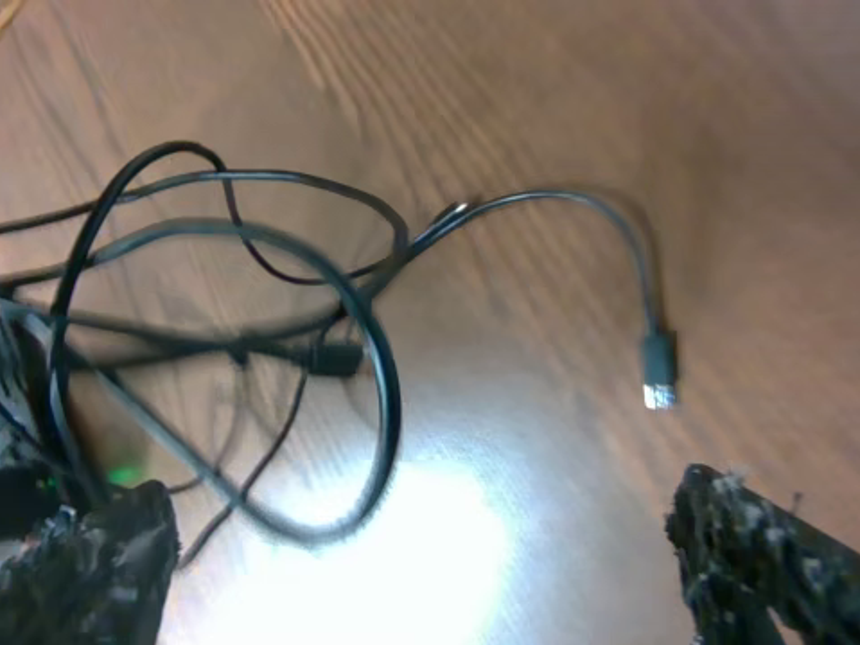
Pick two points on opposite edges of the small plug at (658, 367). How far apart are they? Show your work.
Physical size ≈ 4.3 cm
Opposite edges: (658, 329), (658, 408)
Size in pixels = 408 - 329 = 79 px
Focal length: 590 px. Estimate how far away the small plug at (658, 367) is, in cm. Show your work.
Distance from the camera = focal length · physical size / size in pixels = 590 · 4.3 / 79 = 32.1 cm
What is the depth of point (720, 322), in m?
0.307
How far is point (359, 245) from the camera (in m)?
0.419
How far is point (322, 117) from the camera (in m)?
0.453
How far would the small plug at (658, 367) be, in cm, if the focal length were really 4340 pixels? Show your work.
Distance from the camera = focal length · physical size / size in pixels = 4340 · 4.3 / 79 = 236.2 cm
